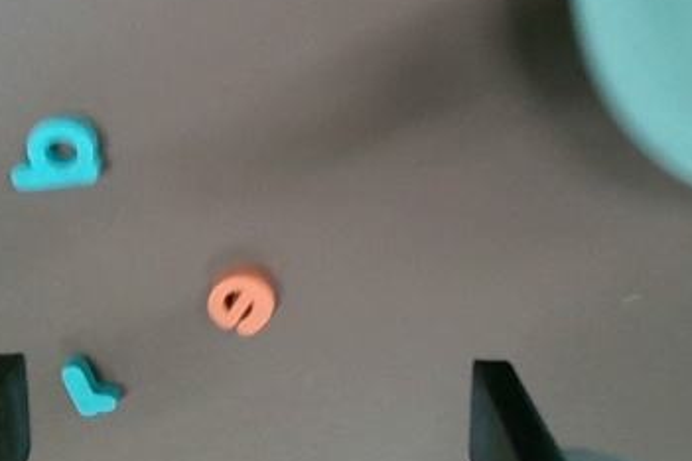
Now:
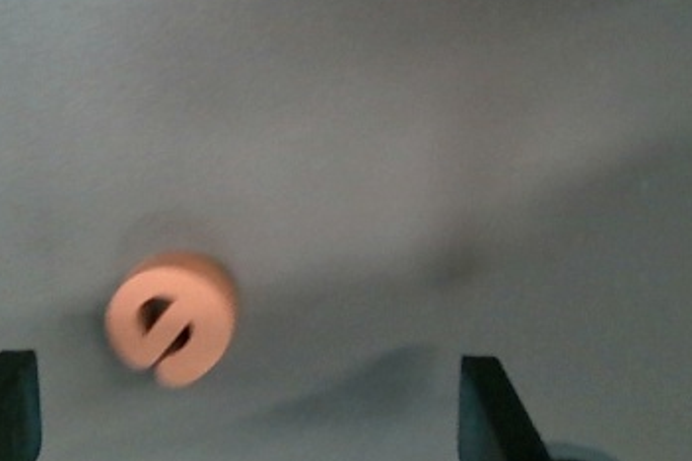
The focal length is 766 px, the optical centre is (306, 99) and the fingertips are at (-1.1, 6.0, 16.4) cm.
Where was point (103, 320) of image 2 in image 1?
[204, 307]
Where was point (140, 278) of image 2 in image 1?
[221, 284]
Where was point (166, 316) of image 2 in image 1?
[238, 301]
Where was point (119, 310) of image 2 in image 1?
[212, 301]
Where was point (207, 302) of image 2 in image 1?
[259, 291]
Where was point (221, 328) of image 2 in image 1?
[268, 303]
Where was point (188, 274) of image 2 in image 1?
[246, 278]
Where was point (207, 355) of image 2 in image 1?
[262, 317]
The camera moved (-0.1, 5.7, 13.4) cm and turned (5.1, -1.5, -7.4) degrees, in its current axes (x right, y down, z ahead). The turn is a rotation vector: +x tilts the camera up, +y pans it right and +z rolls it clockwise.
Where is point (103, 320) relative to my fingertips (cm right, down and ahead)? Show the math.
Same point in image 1: (204, 307)
Lens distortion: small
With the camera's turn undone = (204, 307) rotated by (-5.1, 1.5, 7.4) degrees = (191, 367)
Disparity in x = 191 − 103 = 88 px
Pixels from centre = 191 − 306 = -115 px
Depth = (focal length × move right − pixels from centre × move ahead) / disparity = (766 × (-0.1) − (-115) × 13.4) / 88 = (-76.6 − (-1541)) / 88 = 1464.4 / 88 = 16.6 cm
Right of the camera = (x − centre x) × depth / focal length = (103 − 306) × 16.6 / 766 = -4.4 cm
Down from the camera = (y − centre y) × depth / focal length = (320 − 99) × 16.6 / 766 = 4.8 cm
Offset = (right, down, depth) − fingertips = (-4.4, 4.8, 16.6) − (-1.1, 6.0, 16.4) = (-3.3, -1.2, 0.2) cm
Between the fingers? maybe
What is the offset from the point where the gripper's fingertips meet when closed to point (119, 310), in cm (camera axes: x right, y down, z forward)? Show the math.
Same point in image 1: (212, 301)
Lens distortion: small
With the camera's turn undone = (212, 301) rotated by (-5.1, 1.5, 7.4) degrees = (200, 362)
Disparity in x = 200 − 119 = 81 px
Pixels from centre = 200 − 306 = -106 px
Depth = (focal length × move right − pixels from centre × move ahead) / disparity = (766 × (-0.1) − (-106) × 13.4) / 81 = (-76.6 − (-1420.4)) / 81 = 1343.8 / 81 = 16.6 cm
Right of the camera = (x − centre x) × depth / focal length = (119 − 306) × 16.6 / 766 = -4.1 cm
Down from the camera = (y − centre y) × depth / focal length = (310 − 99) × 16.6 / 766 = 4.6 cm
Offset = (right, down, depth) − fingertips = (-4.1, 4.6, 16.6) − (-1.1, 6.0, 16.4) = (-3.0, -1.4, 0.2) cm
Between the fingers? maybe
